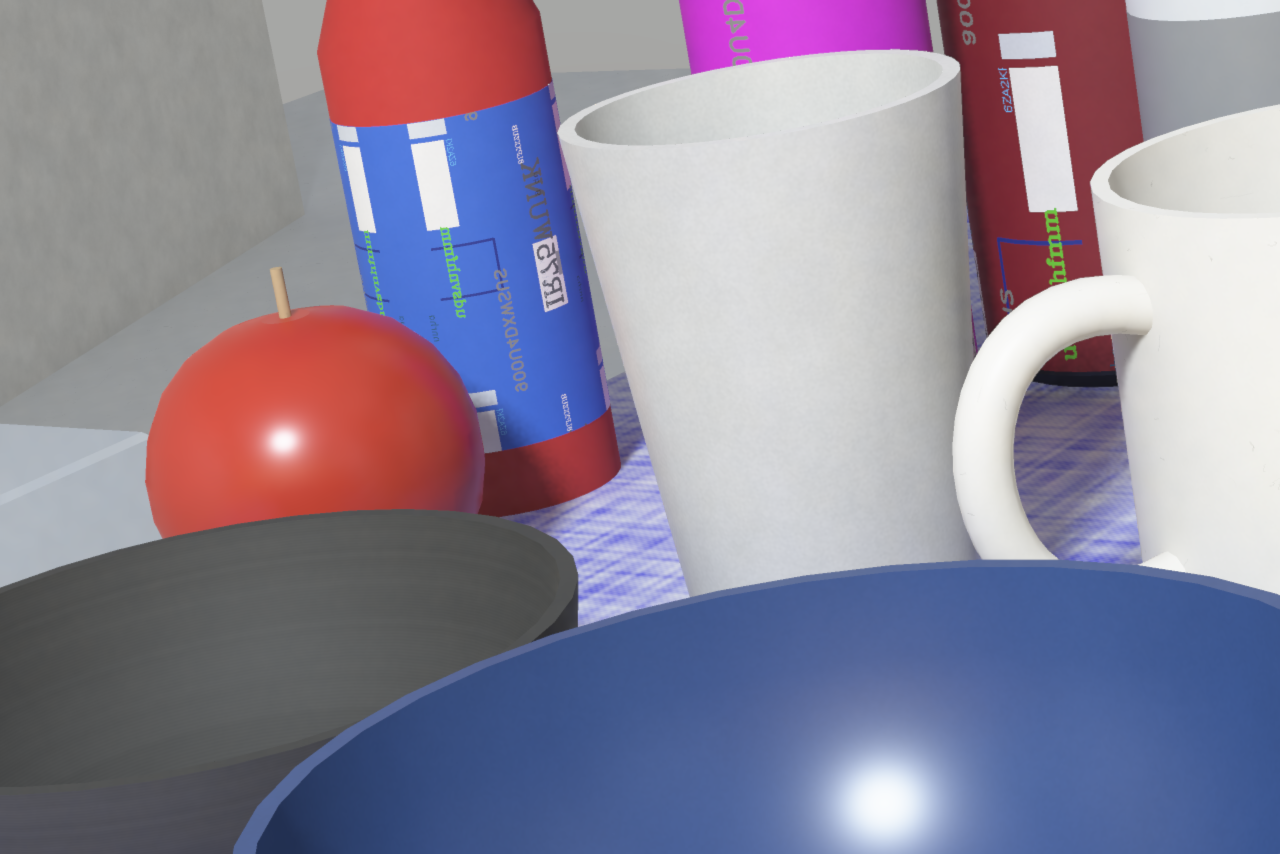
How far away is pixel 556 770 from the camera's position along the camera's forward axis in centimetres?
49.5

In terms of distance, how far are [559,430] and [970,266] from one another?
7.28 inches

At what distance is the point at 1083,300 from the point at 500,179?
21.0 centimetres

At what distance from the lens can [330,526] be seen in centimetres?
62.5

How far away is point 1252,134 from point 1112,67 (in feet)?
0.44

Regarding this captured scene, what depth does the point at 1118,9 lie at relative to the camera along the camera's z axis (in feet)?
2.47

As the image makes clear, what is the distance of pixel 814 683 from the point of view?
1.652 feet

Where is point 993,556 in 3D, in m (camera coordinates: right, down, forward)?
(0.058, 0.021, 0.573)

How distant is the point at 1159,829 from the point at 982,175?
0.33 metres

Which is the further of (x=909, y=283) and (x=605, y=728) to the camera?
(x=909, y=283)

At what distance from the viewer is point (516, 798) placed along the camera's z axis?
491 millimetres

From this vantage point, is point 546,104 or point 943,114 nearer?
point 943,114

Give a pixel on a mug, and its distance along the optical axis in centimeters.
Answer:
(1169, 355), 57.2 centimeters

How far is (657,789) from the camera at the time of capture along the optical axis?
500 millimetres

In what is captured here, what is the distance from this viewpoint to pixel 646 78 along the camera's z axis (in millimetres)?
6430

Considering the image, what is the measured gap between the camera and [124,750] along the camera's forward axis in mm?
617

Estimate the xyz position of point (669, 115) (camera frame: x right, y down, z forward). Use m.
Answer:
(0.005, -0.057, 0.634)

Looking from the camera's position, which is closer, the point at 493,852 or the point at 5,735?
the point at 493,852
